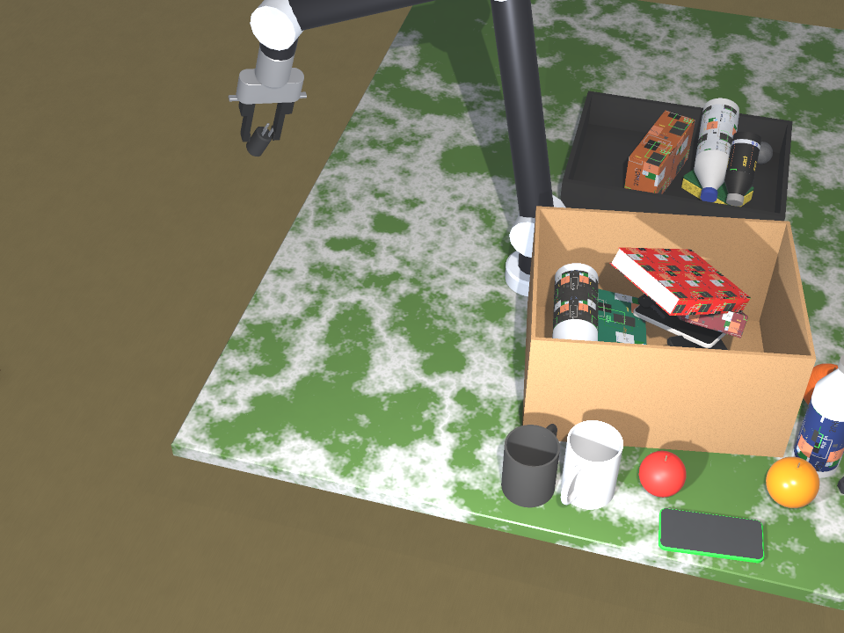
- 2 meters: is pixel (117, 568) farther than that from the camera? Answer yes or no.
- Yes.
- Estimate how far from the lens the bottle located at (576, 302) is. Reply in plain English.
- About 1.88 meters from the camera.
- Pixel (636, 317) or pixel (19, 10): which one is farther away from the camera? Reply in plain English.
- Looks like pixel (19, 10).
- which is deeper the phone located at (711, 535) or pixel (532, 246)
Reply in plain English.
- My answer is pixel (532, 246).
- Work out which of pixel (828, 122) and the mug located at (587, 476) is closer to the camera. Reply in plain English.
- The mug located at (587, 476) is nearer.
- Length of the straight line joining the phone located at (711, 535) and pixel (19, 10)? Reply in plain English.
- About 3.08 meters, straight-line.
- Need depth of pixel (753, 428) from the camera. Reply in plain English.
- Depth: 1.82 meters.
